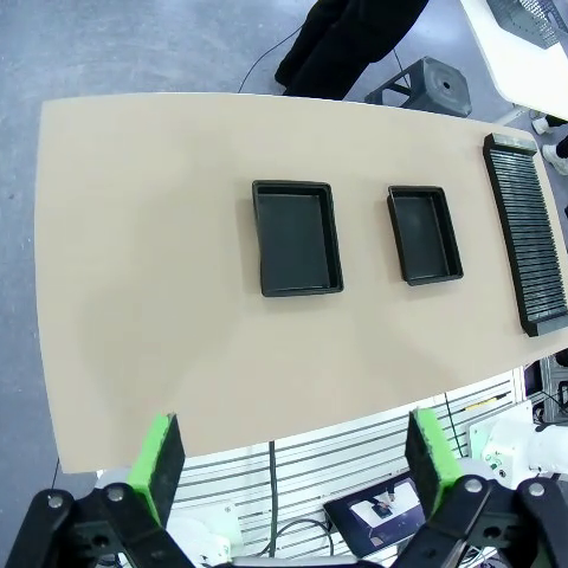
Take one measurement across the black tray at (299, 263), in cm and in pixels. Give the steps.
Physical size: about 13.0 cm
Opposite edges: (259, 240), (335, 233)
Size in the image = sqrt((335 - 259)^2 + (240 - 233)^2) = 76 px
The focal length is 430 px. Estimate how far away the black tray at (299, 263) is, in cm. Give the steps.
Depth = focal length * physical size / size in the image = 430 * 13.0 / 76 = 73.6 cm
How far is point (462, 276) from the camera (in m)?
0.789
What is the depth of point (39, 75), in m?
1.367
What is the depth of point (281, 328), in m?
0.675
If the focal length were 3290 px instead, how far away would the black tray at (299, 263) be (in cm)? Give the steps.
Depth = focal length * physical size / size in the image = 3290 * 13.0 / 76 = 562.8 cm
